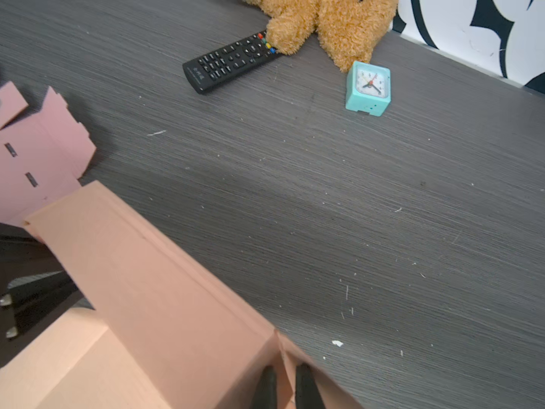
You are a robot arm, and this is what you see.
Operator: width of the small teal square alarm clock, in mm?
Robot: 65 mm.
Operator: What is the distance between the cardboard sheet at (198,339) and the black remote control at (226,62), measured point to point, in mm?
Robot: 372 mm.
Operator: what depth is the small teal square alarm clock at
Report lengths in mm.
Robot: 379 mm.
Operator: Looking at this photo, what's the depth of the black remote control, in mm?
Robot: 356 mm.
